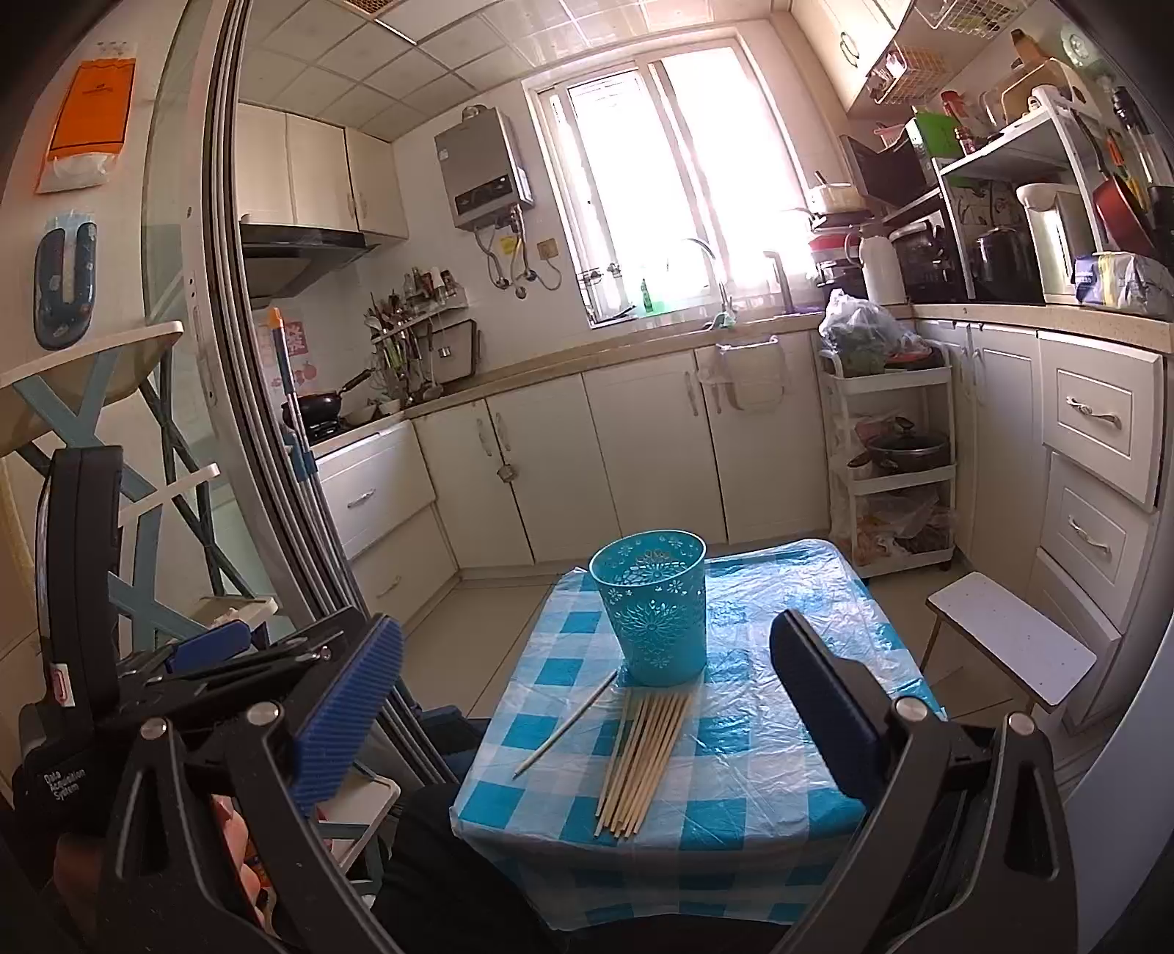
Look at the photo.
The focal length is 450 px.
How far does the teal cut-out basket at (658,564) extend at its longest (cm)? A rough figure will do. The physical length of the teal cut-out basket at (658,564) comes to roughly 19 centimeters.
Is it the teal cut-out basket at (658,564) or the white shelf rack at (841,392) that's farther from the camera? Of the two, the teal cut-out basket at (658,564) and the white shelf rack at (841,392), the farther is the white shelf rack.
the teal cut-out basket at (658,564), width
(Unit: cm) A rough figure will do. The estimated width of the teal cut-out basket at (658,564) is 11 centimeters.
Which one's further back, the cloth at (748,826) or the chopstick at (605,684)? Between the cloth at (748,826) and the chopstick at (605,684), the more distant from the lens is the chopstick.
